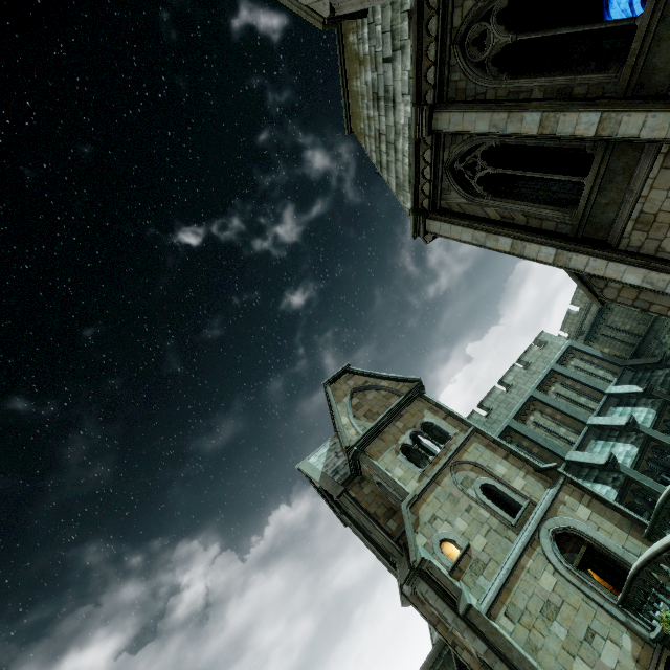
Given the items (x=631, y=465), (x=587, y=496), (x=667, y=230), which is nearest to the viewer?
(x=667, y=230)

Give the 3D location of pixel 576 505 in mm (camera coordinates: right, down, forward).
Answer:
(10974, 7736, 15234)

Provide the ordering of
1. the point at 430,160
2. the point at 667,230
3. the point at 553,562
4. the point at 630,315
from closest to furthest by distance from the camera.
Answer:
the point at 667,230 → the point at 430,160 → the point at 553,562 → the point at 630,315

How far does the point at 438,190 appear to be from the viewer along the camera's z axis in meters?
12.1

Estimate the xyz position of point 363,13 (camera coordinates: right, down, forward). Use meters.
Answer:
(1.01, -11.33, 11.79)

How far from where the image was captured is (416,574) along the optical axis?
15742 millimetres

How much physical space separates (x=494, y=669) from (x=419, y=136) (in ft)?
66.9

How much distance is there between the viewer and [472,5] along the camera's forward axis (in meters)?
8.72

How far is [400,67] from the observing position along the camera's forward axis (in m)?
11.1

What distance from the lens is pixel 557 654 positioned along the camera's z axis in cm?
1180

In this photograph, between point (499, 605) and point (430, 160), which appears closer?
point (430, 160)

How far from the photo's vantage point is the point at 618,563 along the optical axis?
44.2 feet

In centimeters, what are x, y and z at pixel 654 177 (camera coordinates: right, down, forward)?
(741, -365, 776)

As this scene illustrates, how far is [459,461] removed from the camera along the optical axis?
17.7m

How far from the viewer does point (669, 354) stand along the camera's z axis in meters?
22.1

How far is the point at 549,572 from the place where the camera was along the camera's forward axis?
44.5 ft

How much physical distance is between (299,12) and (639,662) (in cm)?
2460

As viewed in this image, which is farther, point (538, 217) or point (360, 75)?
point (360, 75)

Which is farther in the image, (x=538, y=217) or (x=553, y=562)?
(x=553, y=562)

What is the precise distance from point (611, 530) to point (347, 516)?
13559mm

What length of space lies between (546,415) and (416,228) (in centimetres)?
1686

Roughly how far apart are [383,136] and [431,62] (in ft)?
12.9

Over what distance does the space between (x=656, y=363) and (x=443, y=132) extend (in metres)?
22.6
